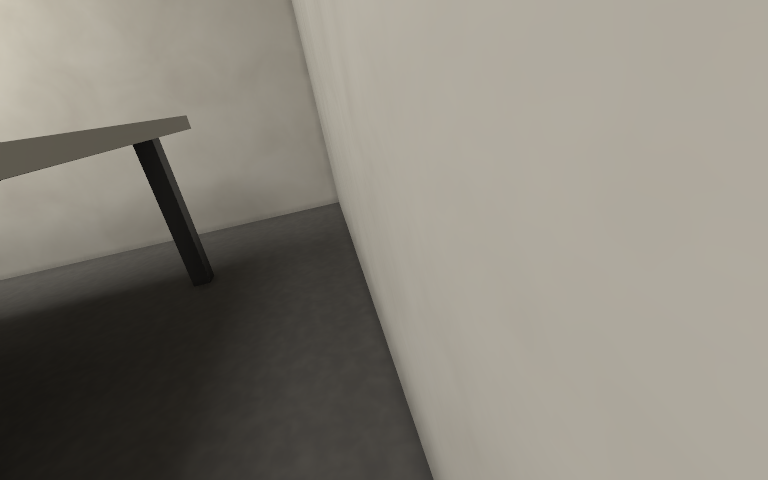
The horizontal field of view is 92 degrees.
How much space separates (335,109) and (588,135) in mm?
880

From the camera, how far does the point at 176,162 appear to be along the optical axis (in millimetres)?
2387

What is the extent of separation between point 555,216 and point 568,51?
0.047 meters

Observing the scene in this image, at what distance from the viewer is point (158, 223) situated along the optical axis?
2495mm

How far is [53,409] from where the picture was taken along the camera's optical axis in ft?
3.724

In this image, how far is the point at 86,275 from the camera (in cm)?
220.8

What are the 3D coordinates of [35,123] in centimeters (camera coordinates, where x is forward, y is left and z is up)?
(216.7, 203.0, 67.8)

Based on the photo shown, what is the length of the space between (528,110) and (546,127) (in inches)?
0.42

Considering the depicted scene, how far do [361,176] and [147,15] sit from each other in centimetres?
223.0

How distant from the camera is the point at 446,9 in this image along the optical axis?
15.9 centimetres

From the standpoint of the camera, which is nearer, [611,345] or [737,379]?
[737,379]

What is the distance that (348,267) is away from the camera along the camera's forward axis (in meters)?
1.673

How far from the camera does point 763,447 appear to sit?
2.76 inches

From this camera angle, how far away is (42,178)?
7.450 ft

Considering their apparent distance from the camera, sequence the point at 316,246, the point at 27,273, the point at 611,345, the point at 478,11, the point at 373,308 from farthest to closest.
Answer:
1. the point at 27,273
2. the point at 316,246
3. the point at 373,308
4. the point at 478,11
5. the point at 611,345

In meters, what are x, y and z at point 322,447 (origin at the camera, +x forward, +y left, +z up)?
(0.844, 0.140, -0.471)

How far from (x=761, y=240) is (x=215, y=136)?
2665mm

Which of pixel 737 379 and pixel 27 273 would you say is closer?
pixel 737 379

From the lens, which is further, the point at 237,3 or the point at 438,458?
the point at 237,3

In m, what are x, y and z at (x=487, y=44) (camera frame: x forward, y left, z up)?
(0.133, -0.037, 0.070)

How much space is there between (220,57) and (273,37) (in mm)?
339

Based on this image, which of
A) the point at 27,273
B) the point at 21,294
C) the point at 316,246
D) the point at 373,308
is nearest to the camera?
the point at 373,308

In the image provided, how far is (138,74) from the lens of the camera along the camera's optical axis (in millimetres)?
2182
